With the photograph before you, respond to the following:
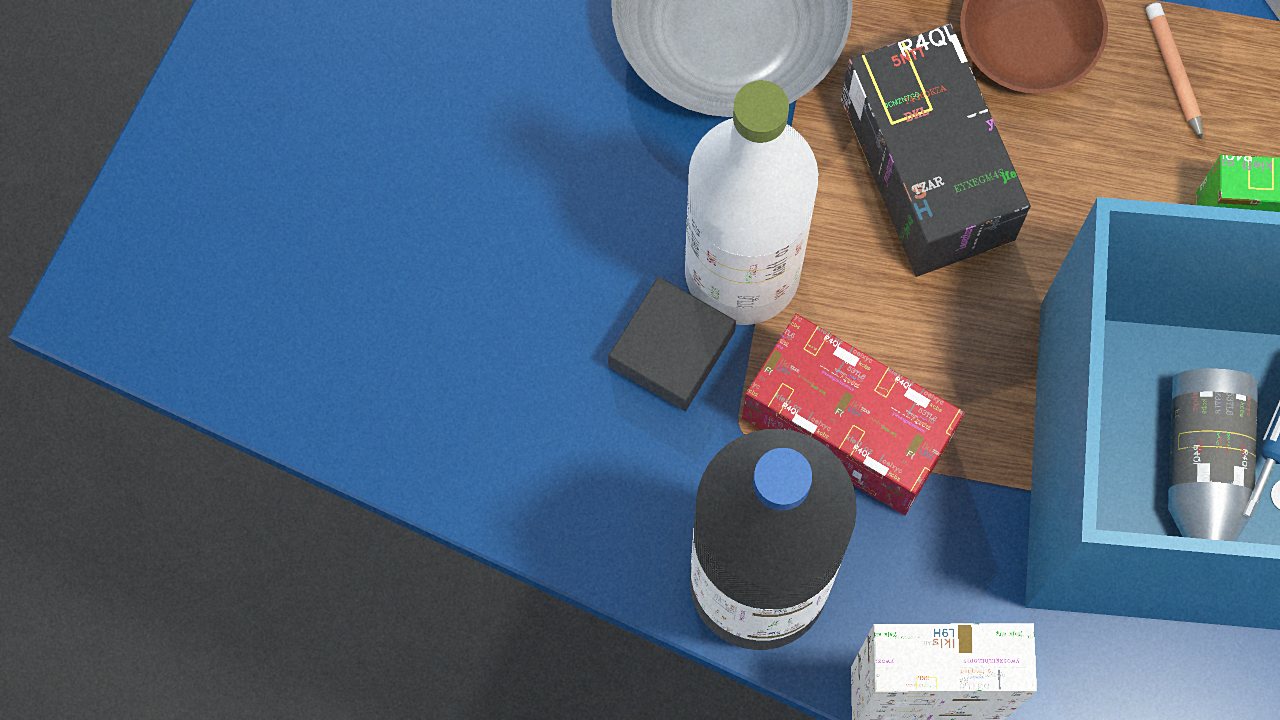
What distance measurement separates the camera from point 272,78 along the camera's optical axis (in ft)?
5.582

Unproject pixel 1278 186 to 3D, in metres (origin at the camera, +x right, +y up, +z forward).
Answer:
(0.402, 0.109, 1.596)

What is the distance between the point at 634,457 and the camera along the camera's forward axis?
163.2 cm

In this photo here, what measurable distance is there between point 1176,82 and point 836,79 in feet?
0.740

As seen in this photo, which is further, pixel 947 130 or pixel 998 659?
pixel 947 130

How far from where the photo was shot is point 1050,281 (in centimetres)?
166.0

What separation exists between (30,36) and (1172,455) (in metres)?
1.336

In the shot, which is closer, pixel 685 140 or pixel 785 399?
pixel 785 399

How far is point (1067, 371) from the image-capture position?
150.4 centimetres

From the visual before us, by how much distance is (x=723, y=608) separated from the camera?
1.497 meters

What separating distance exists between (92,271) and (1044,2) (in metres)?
0.659

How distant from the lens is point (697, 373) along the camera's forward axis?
5.307 feet

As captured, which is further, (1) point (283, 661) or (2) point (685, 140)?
(1) point (283, 661)

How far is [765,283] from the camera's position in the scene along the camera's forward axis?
5.144 feet

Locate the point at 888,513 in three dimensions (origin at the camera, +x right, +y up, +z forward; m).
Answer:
(0.159, -0.098, 1.622)

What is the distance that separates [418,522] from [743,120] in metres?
0.396

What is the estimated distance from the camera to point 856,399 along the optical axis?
1.570 metres
